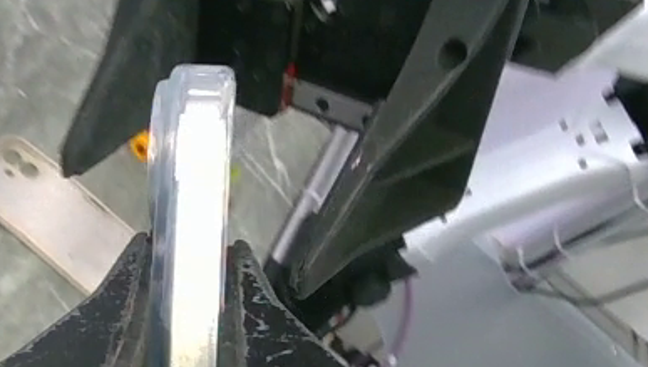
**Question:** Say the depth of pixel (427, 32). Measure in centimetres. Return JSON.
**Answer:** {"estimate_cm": 21.5}

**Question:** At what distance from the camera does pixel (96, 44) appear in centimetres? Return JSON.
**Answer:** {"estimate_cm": 72.3}

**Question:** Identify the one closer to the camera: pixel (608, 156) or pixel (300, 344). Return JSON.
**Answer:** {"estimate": "pixel (300, 344)"}

